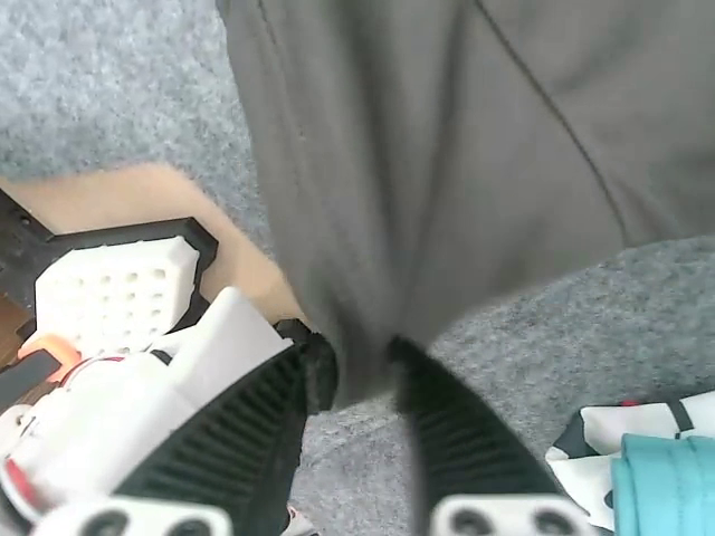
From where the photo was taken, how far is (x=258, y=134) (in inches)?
6.08

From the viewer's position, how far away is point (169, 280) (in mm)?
171

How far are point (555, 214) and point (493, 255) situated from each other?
23 mm

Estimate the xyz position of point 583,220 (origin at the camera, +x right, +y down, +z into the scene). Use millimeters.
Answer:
(73, -14, 161)

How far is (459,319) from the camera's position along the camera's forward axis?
0.606ft

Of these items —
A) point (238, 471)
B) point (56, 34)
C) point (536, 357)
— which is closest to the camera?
point (238, 471)

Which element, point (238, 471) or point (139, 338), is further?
point (139, 338)

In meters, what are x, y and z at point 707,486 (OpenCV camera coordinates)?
(0.109, 0.069, 0.155)

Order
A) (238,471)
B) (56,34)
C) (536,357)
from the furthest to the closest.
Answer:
(536,357)
(56,34)
(238,471)

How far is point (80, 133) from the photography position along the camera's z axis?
0.164 m

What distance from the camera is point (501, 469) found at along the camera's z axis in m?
0.086

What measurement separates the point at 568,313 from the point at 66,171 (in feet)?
0.588

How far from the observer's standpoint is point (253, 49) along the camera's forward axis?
0.143 meters

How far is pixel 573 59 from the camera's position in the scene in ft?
0.464

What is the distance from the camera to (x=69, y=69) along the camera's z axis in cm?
15.4

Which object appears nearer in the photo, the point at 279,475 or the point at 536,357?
the point at 279,475

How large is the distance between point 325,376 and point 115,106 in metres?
0.107

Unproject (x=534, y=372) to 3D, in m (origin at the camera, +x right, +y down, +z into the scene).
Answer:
(0.069, 0.041, 0.194)

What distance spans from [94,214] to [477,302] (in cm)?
13.9

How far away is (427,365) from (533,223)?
69 mm

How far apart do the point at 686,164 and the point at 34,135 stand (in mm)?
204

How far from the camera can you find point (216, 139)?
160 mm
